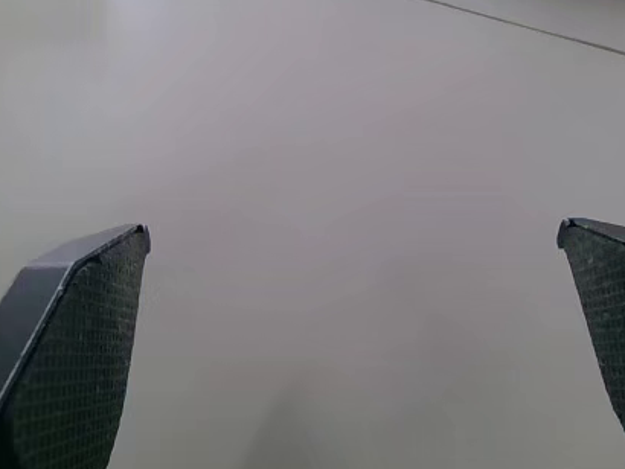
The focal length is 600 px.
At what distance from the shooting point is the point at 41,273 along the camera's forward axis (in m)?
0.072

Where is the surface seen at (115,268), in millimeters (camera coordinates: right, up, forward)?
(-28, -5, 85)

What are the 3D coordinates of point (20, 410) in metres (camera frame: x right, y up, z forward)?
(-0.029, -0.017, 0.059)

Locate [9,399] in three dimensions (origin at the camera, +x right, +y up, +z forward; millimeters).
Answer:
(-29, -16, 57)

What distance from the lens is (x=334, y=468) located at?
0.118 meters

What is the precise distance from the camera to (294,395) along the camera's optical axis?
130mm

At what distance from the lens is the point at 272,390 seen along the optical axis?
13.0 cm

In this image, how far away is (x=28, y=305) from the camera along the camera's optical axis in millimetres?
67

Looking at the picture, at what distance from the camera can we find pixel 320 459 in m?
0.120

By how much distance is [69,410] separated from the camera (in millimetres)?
68

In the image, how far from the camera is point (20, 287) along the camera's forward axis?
70 millimetres

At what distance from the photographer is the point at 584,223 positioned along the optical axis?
9.9 cm
